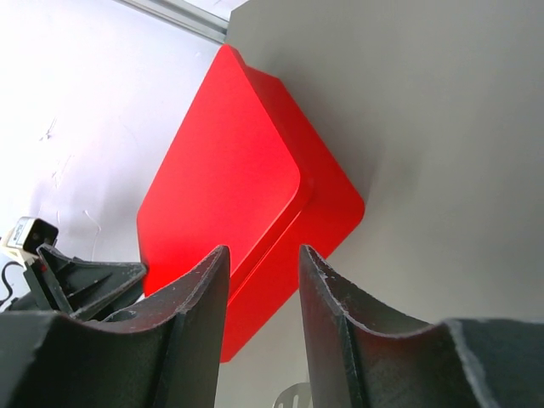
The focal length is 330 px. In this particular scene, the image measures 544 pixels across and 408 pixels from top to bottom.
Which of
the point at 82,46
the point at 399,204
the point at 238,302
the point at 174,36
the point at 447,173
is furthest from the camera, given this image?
the point at 174,36

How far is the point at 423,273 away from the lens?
184 mm

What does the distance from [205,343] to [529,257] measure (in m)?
0.143

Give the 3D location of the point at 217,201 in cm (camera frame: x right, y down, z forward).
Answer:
(-4.2, -0.4, 25.7)

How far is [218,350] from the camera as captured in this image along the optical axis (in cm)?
11.4

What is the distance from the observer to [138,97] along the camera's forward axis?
1.585 ft

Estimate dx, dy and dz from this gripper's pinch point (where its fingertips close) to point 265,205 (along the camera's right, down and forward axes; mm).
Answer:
(0, -21, 56)

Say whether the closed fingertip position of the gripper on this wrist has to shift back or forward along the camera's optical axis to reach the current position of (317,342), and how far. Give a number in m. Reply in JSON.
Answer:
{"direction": "back", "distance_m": 0.055}

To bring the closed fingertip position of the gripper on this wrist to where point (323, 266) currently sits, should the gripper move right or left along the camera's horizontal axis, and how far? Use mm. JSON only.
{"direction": "right", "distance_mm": 21}

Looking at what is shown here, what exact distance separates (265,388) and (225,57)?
0.290 m

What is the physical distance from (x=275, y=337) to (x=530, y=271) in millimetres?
198

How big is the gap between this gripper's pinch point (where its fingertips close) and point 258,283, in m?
0.099

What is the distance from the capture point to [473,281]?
162mm

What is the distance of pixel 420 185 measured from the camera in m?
0.193

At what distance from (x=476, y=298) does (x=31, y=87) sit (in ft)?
1.699

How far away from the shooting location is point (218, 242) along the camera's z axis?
0.244 metres

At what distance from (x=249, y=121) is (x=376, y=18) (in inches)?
4.63

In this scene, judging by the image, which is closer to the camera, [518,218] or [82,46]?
[518,218]

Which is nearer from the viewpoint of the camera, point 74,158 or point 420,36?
point 420,36

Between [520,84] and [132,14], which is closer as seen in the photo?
[520,84]

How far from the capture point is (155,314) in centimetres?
7.4

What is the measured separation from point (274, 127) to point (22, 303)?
1.077 feet

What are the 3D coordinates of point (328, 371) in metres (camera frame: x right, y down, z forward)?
(0.013, 0.038, 0.077)

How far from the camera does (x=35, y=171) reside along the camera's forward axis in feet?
1.442

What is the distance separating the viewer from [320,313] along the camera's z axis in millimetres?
89

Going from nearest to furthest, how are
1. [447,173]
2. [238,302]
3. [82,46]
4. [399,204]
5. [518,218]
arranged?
1. [518,218]
2. [447,173]
3. [399,204]
4. [238,302]
5. [82,46]

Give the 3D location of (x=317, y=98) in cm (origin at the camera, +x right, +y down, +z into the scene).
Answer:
(3.9, -9.3, 28.3)
